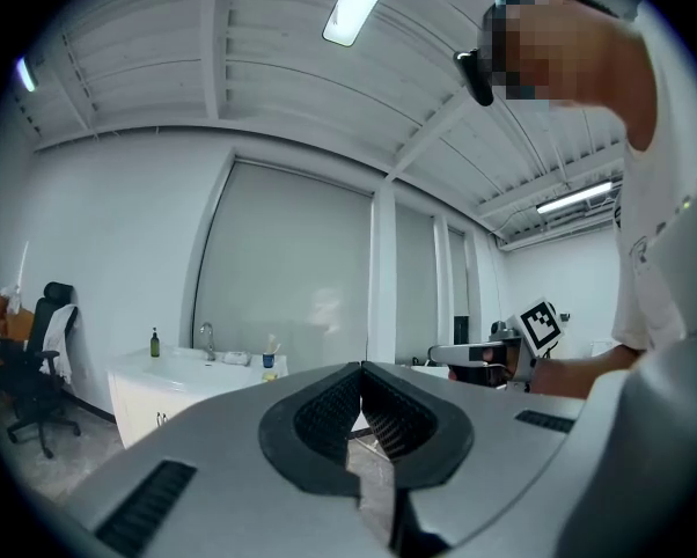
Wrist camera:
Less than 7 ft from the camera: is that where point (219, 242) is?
Yes

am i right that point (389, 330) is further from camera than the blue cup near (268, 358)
Yes

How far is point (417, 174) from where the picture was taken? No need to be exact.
6 ft

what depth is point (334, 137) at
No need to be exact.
5 ft

